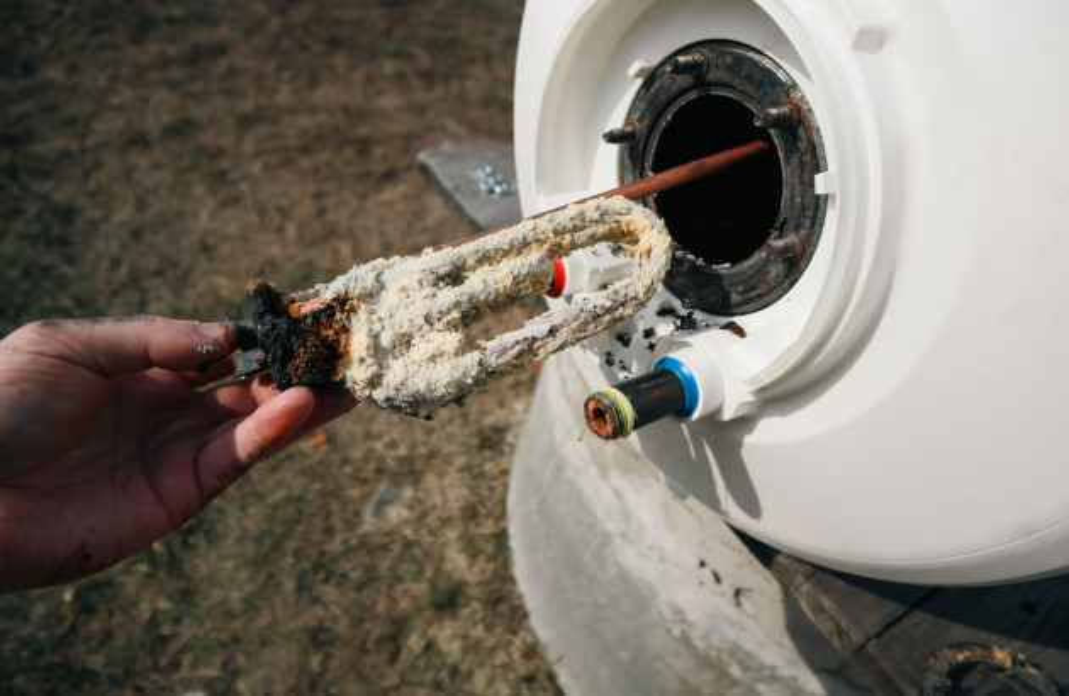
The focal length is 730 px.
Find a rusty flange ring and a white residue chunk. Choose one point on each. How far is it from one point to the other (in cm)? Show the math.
Rusty flange ring: pixel (793, 184), depth ≈ 29.7 cm
White residue chunk: pixel (474, 286), depth ≈ 29.2 cm
Difference across the image ≈ 13.6 cm
Depth difference = 29.7 - 29.2 = 0.5 cm
Distance = √(difference across the image² + depth difference²) = √(13.6² + 0.5²) = 13.6 cm
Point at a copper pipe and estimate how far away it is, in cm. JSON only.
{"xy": [626, 192], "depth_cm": 32.6}
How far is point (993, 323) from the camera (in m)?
0.244
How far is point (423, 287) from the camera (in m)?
0.288
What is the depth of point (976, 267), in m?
0.244
